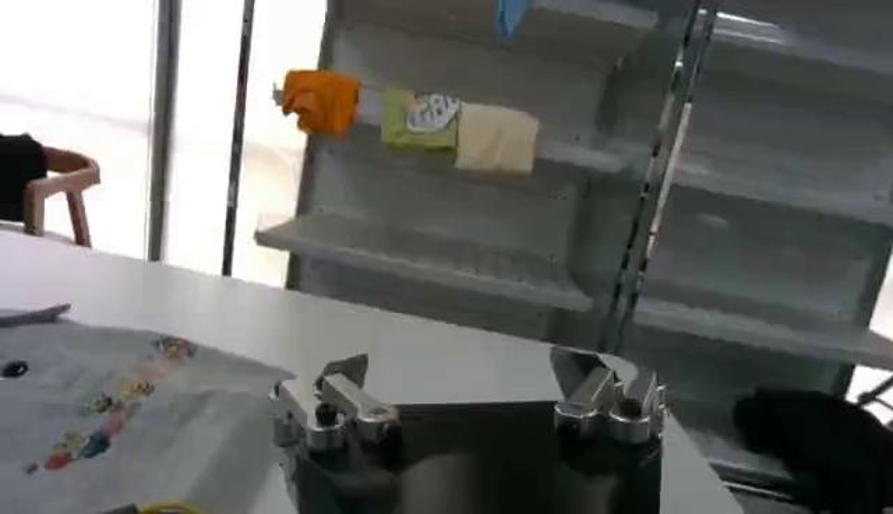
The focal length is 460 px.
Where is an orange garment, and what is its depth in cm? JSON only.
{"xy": [321, 94], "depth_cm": 112.0}
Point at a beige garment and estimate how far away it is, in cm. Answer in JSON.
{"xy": [497, 129], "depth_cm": 112.6}
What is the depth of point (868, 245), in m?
1.49
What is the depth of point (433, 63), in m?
1.48
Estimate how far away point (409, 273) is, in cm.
119.1
